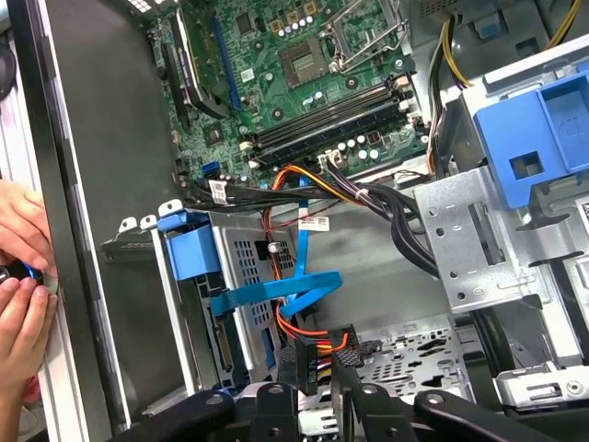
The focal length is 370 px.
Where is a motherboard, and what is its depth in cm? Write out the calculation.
Pixel: (279, 83)
Opposite edges: (167, 101), (414, 67)
Apparent size = sqrt((414 - 167)^2 + (101 - 67)^2) = 249 px
Actual size ≈ 25.8 cm
Depth = focal length * actual size / apparent size = 370 * 25.8 / 249 = 38.3 cm
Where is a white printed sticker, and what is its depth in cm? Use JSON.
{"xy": [217, 186], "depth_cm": 29.0}
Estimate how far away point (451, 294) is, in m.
0.166
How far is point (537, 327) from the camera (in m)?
0.165
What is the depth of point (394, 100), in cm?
30.7
